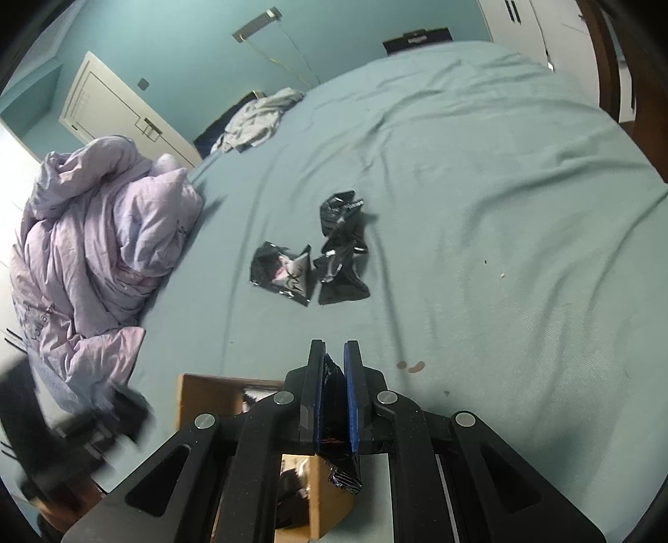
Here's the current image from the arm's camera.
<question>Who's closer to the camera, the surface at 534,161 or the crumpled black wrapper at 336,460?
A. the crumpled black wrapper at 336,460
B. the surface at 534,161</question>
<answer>A</answer>
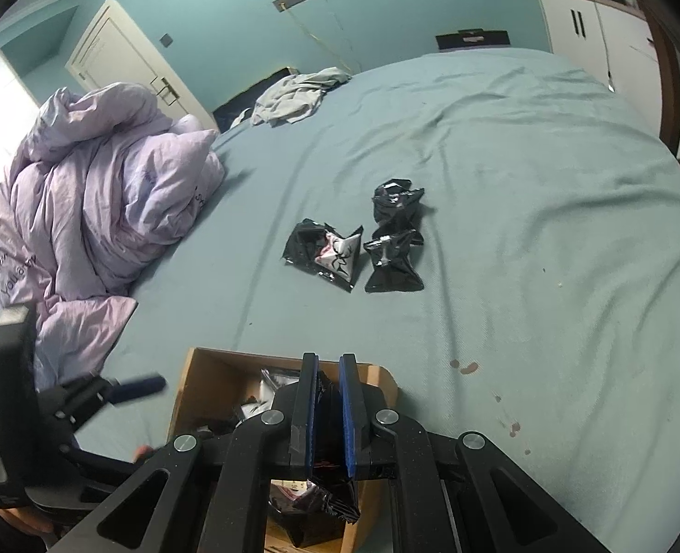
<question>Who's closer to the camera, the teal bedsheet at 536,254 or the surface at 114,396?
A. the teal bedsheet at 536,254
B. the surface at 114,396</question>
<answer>B</answer>
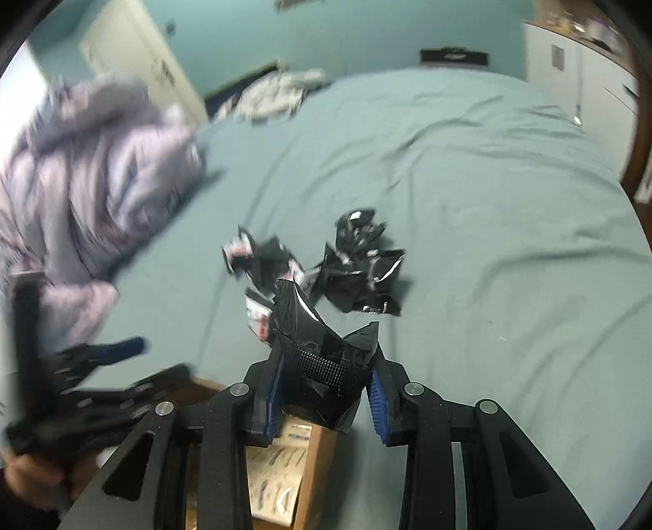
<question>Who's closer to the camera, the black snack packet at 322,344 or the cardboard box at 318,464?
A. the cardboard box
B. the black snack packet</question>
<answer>B</answer>
